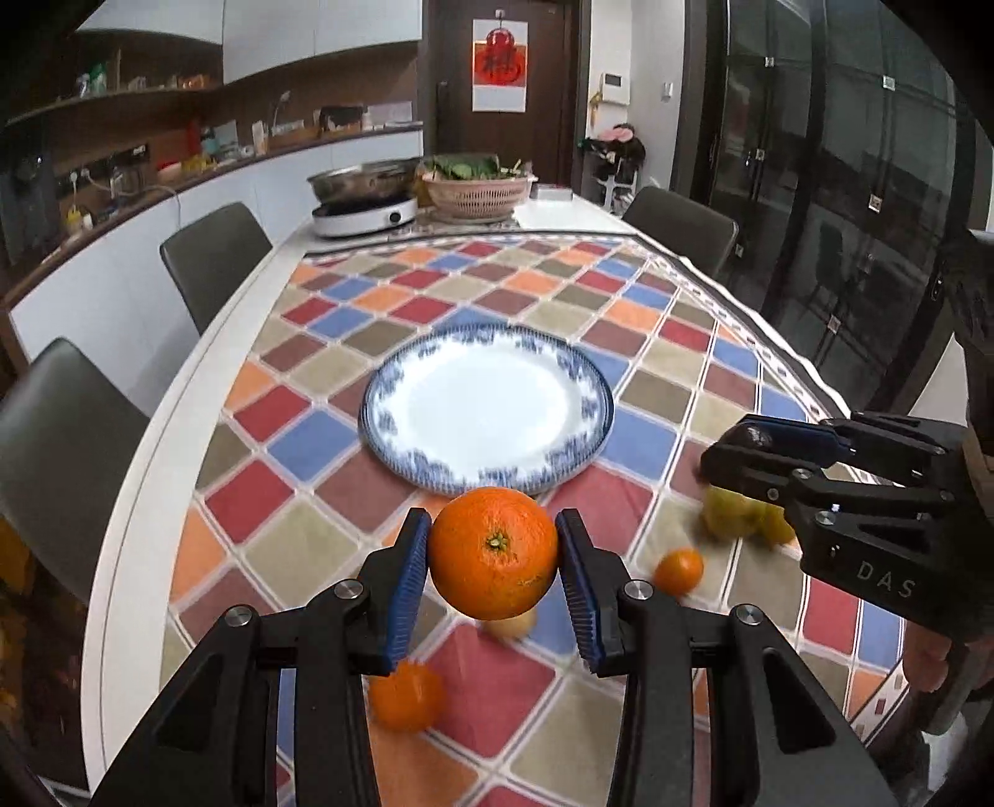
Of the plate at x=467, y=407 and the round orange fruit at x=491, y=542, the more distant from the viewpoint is the plate.
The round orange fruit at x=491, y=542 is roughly 3.5 centimetres across.
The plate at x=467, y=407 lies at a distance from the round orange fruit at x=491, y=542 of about 24.7 centimetres.
